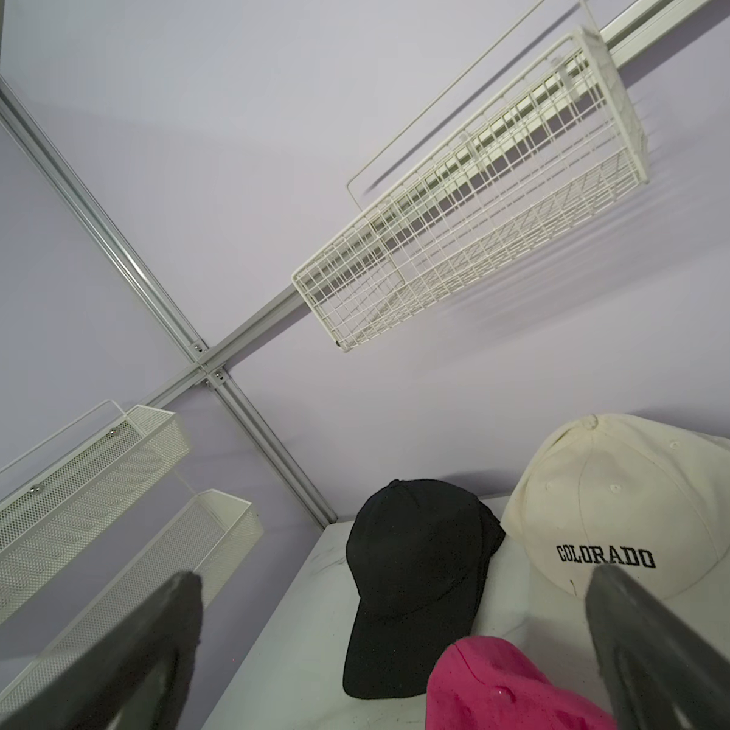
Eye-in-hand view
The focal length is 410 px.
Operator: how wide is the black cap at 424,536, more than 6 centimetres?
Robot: yes
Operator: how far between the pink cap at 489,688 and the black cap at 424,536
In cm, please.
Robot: Somewhere around 18.0 centimetres.
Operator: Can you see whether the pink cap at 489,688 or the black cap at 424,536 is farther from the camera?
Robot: The black cap is further away.
